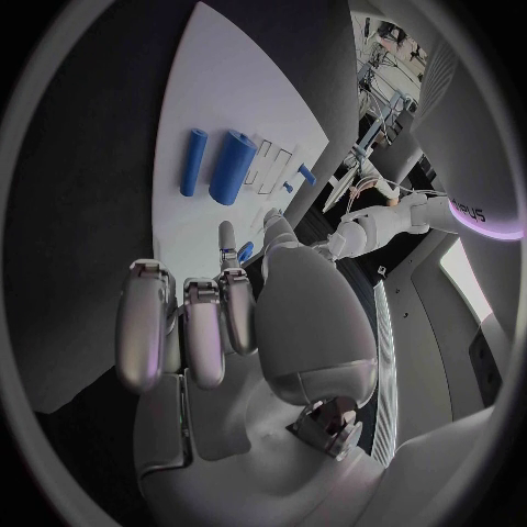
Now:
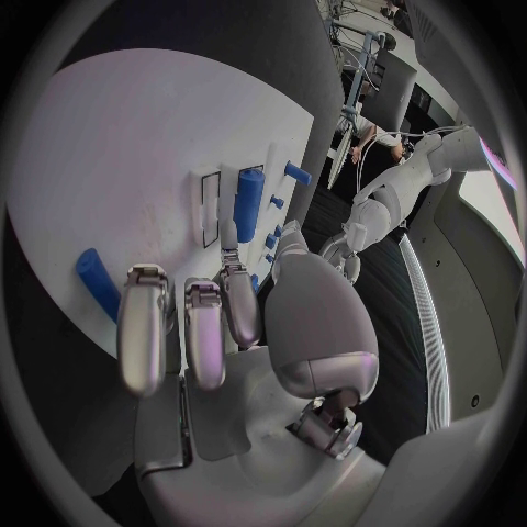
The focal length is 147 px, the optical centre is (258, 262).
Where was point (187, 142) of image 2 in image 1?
[263, 115]
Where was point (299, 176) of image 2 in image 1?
[308, 176]
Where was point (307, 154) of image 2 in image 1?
[316, 167]
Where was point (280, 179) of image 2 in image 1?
[294, 173]
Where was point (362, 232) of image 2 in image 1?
[342, 241]
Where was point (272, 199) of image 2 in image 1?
[285, 184]
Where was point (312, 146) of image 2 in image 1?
[321, 164]
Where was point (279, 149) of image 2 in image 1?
[300, 151]
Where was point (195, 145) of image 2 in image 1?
[265, 120]
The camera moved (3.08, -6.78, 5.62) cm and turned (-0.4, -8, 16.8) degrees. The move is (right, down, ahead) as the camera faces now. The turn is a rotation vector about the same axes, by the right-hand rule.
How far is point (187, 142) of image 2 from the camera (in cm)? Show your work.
Match in image 1: (263, 115)
Lens distortion: too large to triangulate
Depth ≈ 7.6 cm
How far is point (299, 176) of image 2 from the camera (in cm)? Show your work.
Match in image 1: (308, 176)
Lens distortion: too large to triangulate
Depth ≈ 19.7 cm
